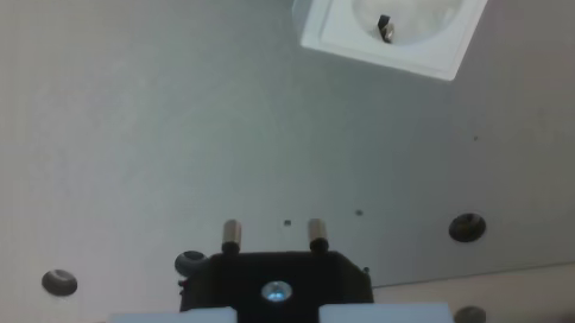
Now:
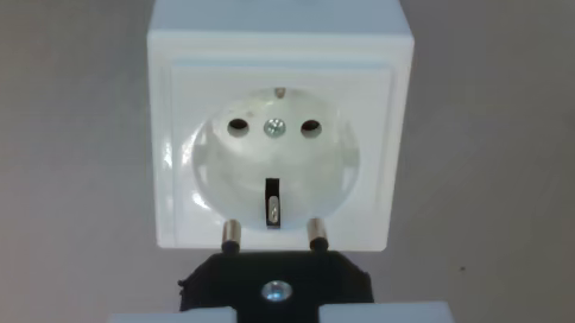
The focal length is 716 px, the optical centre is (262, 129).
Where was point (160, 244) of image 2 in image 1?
[303, 44]
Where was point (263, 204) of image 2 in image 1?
[377, 30]
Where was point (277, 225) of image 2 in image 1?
[389, 41]
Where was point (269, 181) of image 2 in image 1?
[382, 17]
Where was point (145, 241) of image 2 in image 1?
[252, 67]
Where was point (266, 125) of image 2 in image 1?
out of view
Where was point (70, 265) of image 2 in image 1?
[190, 74]
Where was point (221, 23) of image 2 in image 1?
out of view
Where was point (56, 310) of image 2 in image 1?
[166, 110]
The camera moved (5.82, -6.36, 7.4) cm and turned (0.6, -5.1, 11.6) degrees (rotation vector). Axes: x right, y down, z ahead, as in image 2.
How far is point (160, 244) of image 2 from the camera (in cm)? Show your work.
Same point in image 1: (303, 44)
Lens distortion: small
Without the rotation = (303, 44) rotated by (-0.6, 5.1, -11.6) degrees = (350, 38)
Parallax in y = 38 - 244 = -206 px
Pixels from centre = 38 - 129 = -91 px
Depth = (focal length * move down - pixels from centre * move ahead) / parallax = (716 * (-6.36) - (-91) * 7.4) / (-206) = (-4553.76 - (-673.4)) / (-206) = -3880.36 / (-206) = 18.8 cm
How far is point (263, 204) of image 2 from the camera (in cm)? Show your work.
Same point in image 1: (377, 30)
Lens distortion: small
Without the rotation = (377, 30) rotated by (-0.6, 5.1, -11.6) degrees = (421, 8)
Parallax in y = 8 - 204 = -196 px
Pixels from centre = 8 - 129 = -121 px
Depth = (focal length * move down - pixels from centre * move ahead) / parallax = (716 * (-6.36) - (-121) * 7.4) / (-196) = (-4553.76 - (-895.4)) / (-196) = -3658.36 / (-196) = 18.7 cm
